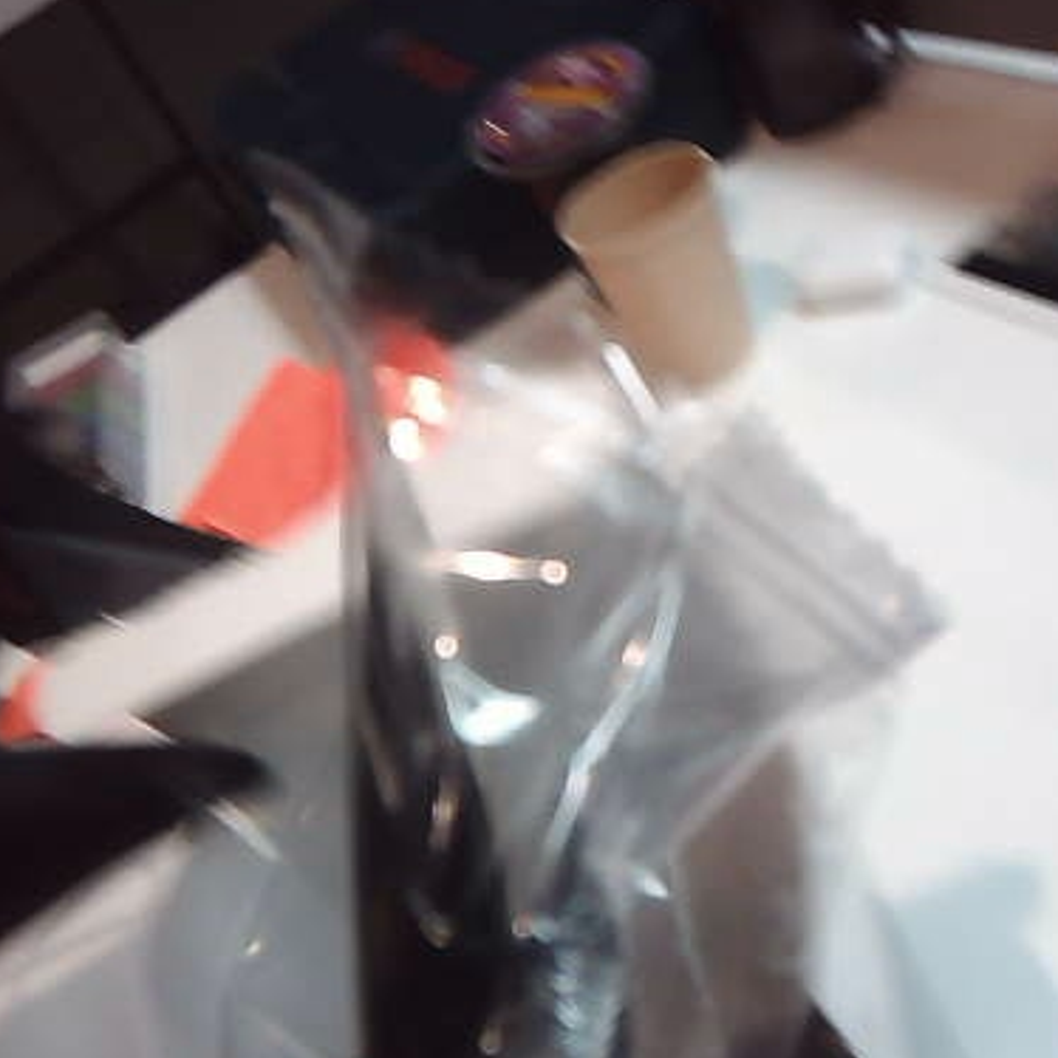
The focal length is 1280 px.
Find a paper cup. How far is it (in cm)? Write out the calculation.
Pixel: (646, 227)
Opposite edges: (614, 160), (736, 367)
Size in pixels = sqrt((736 - 614)^2 + (367 - 160)^2) = 240 px
Physical size ≈ 11.3 cm
Distance from the camera = focal length * physical size / size in pixels = 1280 * 11.3 / 240 = 60.3 cm
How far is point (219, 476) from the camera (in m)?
0.73
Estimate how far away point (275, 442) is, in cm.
73.3
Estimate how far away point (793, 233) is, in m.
0.70
